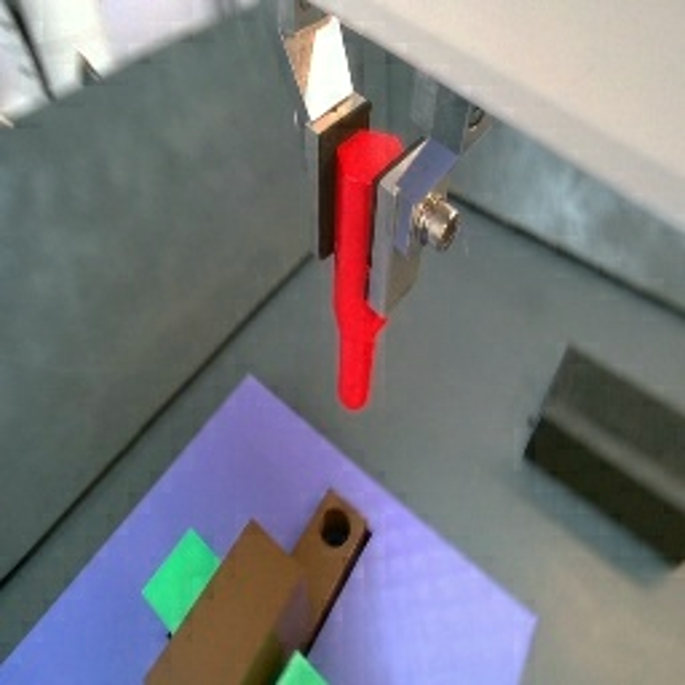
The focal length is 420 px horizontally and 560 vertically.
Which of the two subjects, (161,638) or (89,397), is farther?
(89,397)

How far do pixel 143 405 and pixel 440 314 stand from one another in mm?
298

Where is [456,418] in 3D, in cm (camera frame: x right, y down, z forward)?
(11.0, 4.9, 37.7)

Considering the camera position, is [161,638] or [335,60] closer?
[335,60]

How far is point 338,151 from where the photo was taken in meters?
0.131

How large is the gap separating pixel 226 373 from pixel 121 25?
0.669 metres

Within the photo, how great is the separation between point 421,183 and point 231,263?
0.343 m

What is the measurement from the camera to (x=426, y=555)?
10.19 inches

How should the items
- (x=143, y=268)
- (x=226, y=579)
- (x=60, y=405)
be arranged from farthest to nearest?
(x=143, y=268) → (x=60, y=405) → (x=226, y=579)

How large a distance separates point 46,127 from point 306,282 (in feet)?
0.834

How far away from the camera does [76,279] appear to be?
1.112 feet

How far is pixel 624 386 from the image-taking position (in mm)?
356

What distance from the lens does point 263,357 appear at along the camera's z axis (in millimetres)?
412

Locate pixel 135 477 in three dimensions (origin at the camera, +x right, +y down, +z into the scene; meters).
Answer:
(-0.164, 0.082, 0.343)

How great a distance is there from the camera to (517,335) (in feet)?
1.412

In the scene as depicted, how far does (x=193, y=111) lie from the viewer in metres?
0.410

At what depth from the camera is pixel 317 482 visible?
28.4 centimetres

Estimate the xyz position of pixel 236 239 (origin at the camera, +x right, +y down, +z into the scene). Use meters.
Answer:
(-0.100, -0.081, 0.429)

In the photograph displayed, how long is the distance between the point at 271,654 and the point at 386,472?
0.188 meters

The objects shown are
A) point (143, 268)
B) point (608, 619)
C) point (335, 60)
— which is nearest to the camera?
point (335, 60)

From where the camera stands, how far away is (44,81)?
0.443 metres

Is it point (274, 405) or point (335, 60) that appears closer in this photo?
point (335, 60)

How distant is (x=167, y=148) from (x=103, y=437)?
205 millimetres
